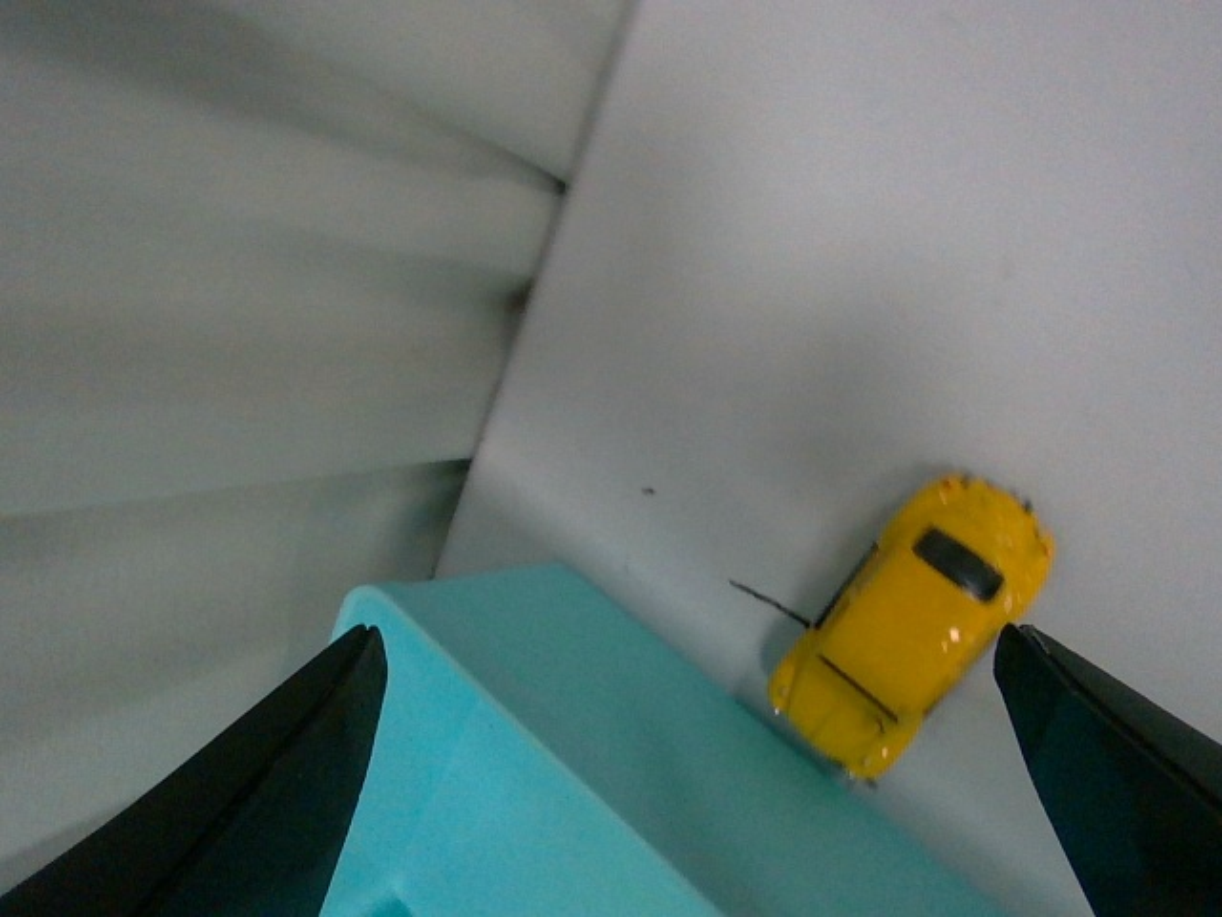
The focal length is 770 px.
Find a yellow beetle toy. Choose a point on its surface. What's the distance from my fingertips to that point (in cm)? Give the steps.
Where the fingertips would meet: pixel (677, 630), depth: about 10.2 cm
Yellow beetle toy: pixel (913, 621), depth: about 21.7 cm
Ahead = object depth - fingertip depth = 21.7 - 10.2 = 11.5 cm
Right of the fingertips: about 7.8 cm
Down from the fingertips: about 2.2 cm
Straight-line distance = sqrt(ahead^2 + right^2 + down^2) = sqrt(11.5^2 + 7.8^2 + 2.2^2) = 14.1 cm
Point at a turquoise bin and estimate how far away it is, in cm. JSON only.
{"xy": [573, 765], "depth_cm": 20.8}
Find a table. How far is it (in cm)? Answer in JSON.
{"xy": [860, 230], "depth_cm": 25.9}
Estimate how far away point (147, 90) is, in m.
0.167
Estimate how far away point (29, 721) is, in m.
0.222
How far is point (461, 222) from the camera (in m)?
0.273
